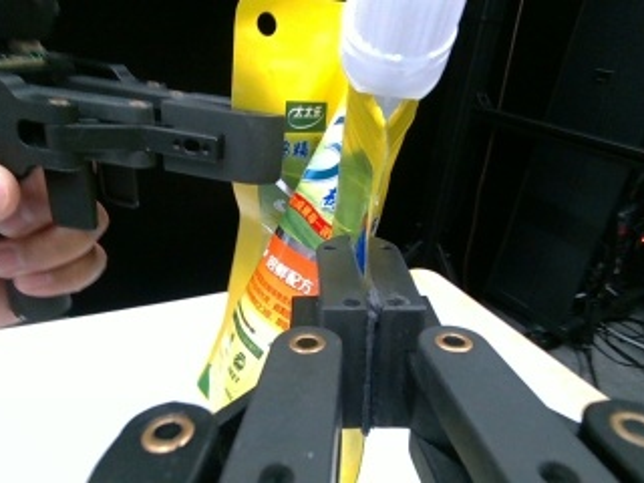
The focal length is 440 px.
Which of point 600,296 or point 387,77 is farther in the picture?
point 600,296

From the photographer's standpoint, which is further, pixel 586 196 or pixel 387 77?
pixel 586 196

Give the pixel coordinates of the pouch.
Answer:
(280,202)

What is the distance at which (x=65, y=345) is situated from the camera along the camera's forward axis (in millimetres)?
342

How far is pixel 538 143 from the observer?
4.535 feet

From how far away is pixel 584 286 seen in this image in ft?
4.859

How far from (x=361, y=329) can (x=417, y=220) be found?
1.400 meters

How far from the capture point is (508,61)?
1193 millimetres

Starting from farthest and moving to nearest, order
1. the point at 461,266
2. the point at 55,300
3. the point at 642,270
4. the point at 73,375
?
1. the point at 642,270
2. the point at 461,266
3. the point at 73,375
4. the point at 55,300

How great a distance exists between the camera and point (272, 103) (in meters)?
0.148

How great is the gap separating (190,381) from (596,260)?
1491 millimetres

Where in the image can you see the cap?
[401, 47]

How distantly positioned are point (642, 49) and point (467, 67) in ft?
1.522

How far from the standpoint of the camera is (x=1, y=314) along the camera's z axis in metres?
0.194

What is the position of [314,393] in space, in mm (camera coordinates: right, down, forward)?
(-1, 20, 58)

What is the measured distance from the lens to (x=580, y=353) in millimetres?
1521

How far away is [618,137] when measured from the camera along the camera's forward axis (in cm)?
123.9

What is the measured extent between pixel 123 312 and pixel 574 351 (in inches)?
62.60

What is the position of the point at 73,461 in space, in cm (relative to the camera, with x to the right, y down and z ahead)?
(-14.7, 13.1, 25.6)
